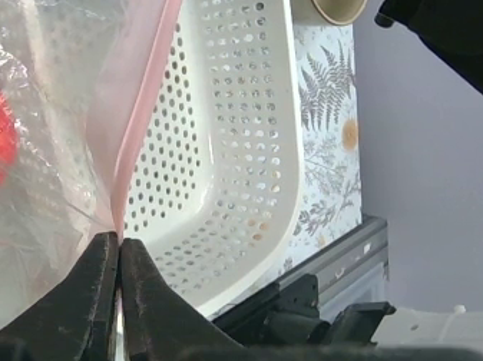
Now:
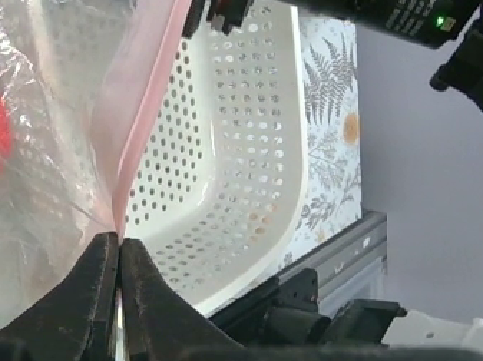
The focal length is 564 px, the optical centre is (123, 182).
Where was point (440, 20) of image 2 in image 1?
moved
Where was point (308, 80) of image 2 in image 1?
[306, 88]
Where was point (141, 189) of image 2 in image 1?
[140, 197]
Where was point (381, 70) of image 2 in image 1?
[379, 77]
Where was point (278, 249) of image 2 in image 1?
[277, 255]
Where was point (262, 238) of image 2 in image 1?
[260, 244]
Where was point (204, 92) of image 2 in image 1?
[201, 100]
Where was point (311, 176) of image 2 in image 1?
[310, 182]
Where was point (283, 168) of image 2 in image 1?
[280, 175]
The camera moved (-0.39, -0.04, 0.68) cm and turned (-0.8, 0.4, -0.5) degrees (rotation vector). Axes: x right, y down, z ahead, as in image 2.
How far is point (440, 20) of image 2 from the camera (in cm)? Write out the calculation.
In image 1: it moved, so can't triangulate
Estimated depth: about 25.7 cm
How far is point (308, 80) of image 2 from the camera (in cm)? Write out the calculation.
In image 1: (306, 88)
Lens distortion: small
With the camera's turn undone = (306, 88) rotated by (0.8, -0.4, 0.5) degrees = (303, 82)
Shift in x = 303 - 308 = -5 px, too small to triangulate
Estimated depth: about 61.5 cm
